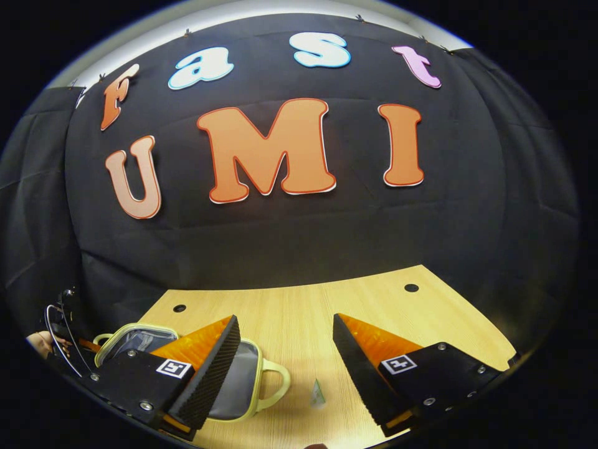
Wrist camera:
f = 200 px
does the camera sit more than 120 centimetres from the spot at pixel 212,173 No
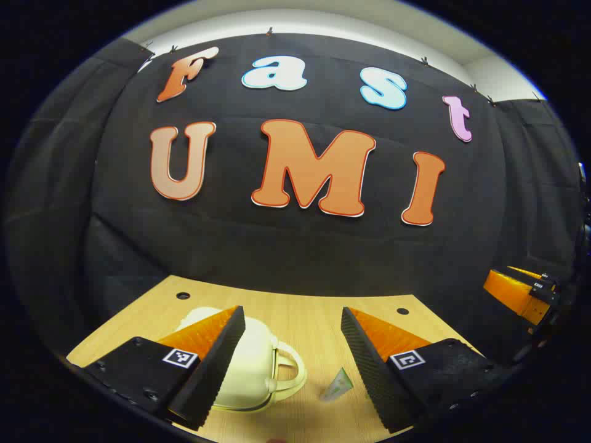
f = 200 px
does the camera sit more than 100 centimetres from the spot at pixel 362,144 No
